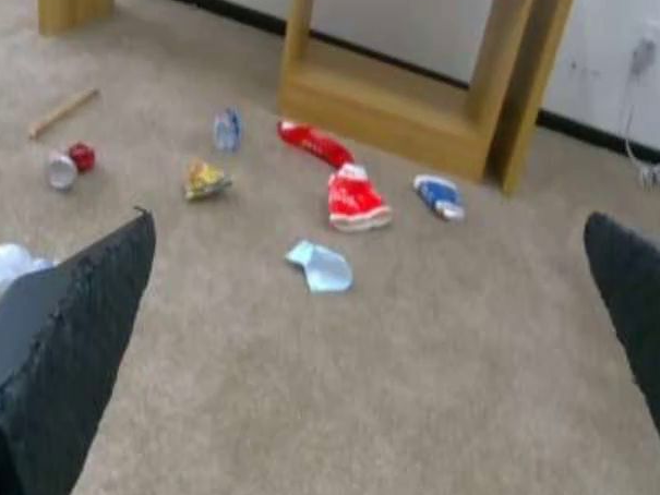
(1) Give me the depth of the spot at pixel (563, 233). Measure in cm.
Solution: 133.1cm.
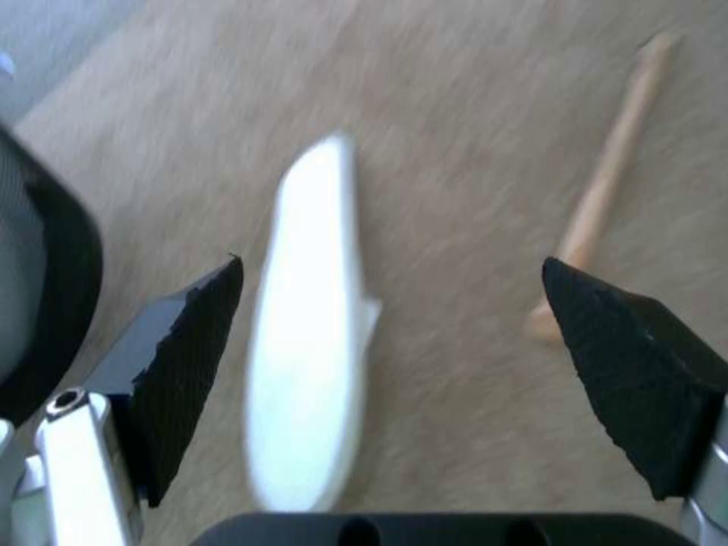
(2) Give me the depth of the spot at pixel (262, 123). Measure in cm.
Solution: 42.0cm.
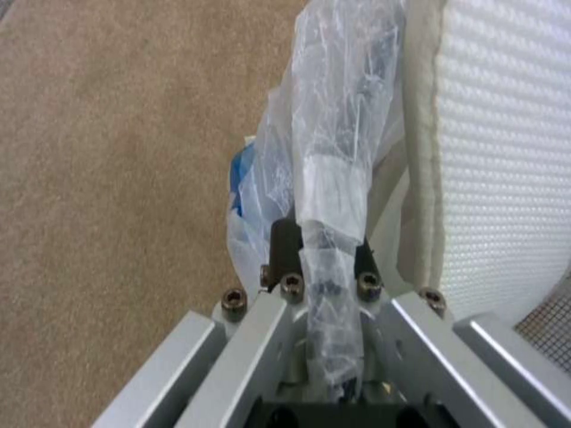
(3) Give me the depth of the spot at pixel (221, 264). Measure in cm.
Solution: 40.0cm.
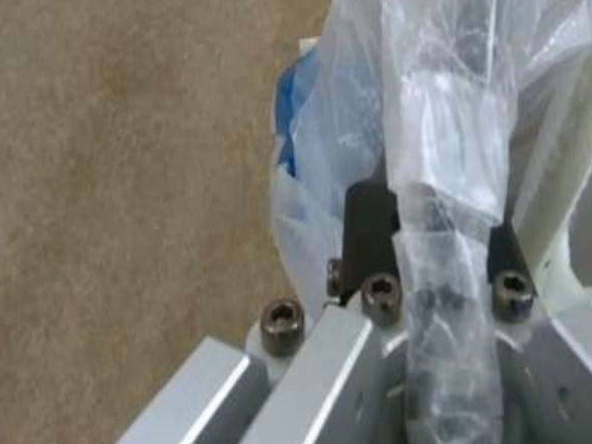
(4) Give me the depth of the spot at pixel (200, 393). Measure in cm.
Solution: 8.1cm.
